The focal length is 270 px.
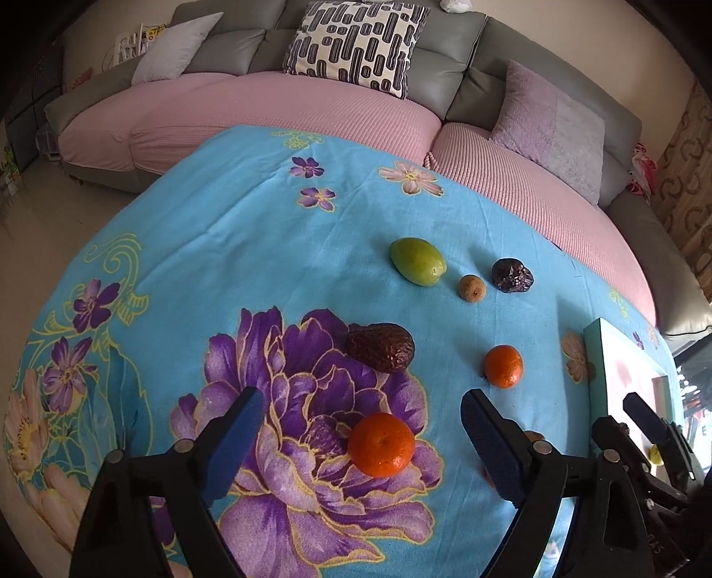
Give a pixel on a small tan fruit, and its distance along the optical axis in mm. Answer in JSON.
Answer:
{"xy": [472, 288], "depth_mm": 228}

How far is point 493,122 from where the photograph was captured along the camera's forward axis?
64.1cm

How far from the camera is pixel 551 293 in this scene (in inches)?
11.06

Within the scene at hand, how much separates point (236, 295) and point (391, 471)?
0.510ft

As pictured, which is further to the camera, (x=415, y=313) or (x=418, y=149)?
(x=418, y=149)

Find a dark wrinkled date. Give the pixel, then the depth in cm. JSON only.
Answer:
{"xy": [511, 276], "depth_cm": 23.7}

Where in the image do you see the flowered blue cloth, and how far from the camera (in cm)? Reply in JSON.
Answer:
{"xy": [222, 248], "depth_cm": 20.0}

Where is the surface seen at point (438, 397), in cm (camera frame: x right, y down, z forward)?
(5.5, 6.0, 18.2)

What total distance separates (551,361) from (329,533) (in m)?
0.251

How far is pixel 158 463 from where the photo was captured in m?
0.056

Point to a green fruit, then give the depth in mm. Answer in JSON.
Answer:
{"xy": [417, 260], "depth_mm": 219}

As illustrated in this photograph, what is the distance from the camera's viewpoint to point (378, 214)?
26.8 centimetres

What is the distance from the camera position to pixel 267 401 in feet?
0.508

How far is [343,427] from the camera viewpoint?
16.0 cm

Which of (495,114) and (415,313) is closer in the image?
(415,313)

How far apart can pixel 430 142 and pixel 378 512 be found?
68.1cm

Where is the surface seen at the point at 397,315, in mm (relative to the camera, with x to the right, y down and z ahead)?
(29, 1, 212)

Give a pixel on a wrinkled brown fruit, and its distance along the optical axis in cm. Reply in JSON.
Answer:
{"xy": [381, 347], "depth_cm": 16.5}

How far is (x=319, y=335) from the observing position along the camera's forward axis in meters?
0.186

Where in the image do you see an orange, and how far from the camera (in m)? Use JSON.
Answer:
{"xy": [381, 444], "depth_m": 0.135}

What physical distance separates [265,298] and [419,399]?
0.425 feet

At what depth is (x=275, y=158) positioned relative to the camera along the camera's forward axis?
0.281 m

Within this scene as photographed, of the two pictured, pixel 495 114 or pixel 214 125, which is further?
pixel 495 114
